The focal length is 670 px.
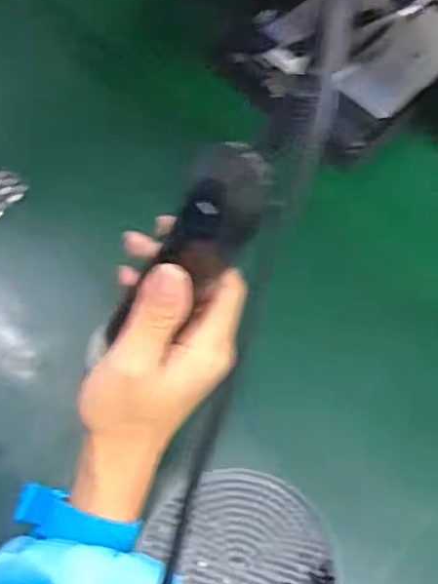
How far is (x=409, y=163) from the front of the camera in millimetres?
505

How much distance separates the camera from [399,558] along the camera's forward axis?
43.5 cm

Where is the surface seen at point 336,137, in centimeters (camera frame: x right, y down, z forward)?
(8.8, -11.6, 50.7)

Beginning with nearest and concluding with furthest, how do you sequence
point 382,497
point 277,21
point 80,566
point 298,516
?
point 80,566, point 298,516, point 382,497, point 277,21

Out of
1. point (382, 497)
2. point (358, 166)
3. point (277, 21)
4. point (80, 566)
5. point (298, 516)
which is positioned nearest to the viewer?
point (80, 566)

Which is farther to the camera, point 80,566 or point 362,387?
point 362,387

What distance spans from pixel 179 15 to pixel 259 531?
1.633 feet

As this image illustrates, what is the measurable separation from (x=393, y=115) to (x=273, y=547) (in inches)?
12.97

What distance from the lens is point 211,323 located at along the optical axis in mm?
330

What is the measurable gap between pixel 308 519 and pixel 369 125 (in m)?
0.292

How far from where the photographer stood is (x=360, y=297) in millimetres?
468

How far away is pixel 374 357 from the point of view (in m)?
0.460

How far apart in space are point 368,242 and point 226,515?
20.8 centimetres

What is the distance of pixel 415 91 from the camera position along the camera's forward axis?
1.766 feet

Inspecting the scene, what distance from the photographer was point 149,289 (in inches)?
12.11

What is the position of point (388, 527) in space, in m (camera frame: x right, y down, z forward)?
(0.108, 0.151, 0.440)

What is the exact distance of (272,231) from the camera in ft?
1.526

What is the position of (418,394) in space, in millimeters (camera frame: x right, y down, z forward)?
(133, 68, 457)

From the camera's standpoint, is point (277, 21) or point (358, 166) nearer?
point (358, 166)

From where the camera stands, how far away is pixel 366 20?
0.567 meters

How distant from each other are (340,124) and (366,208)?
0.074m

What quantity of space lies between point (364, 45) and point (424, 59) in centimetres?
5.1

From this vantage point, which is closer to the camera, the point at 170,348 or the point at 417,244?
the point at 170,348
